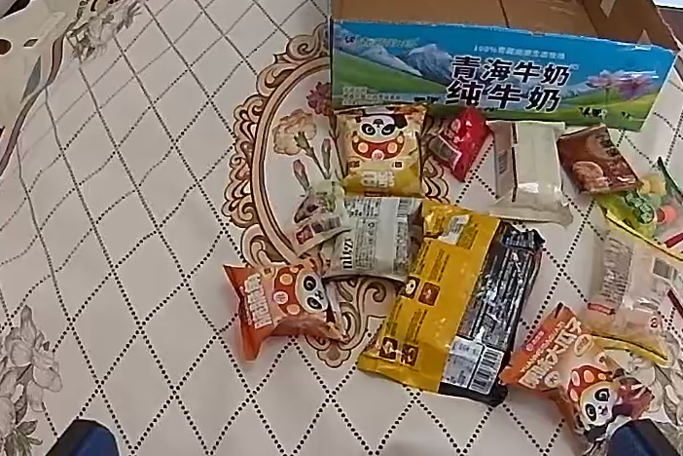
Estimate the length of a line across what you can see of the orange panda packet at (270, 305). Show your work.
True size ≈ 7.4 cm
Edge pixels: (239, 312), (327, 293)
Size in the image = √((327 - 239)² + (312 - 293)²) = 90 px
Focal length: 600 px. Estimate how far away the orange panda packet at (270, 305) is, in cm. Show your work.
Distance from the camera = focal length · true size / size in the image = 600 · 7.4 / 90 = 49.3 cm
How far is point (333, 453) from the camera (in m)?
0.446
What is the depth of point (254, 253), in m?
0.533
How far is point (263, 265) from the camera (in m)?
0.529
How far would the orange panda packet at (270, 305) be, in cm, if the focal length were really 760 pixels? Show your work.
Distance from the camera = focal length · true size / size in the image = 760 · 7.4 / 90 = 62.5 cm
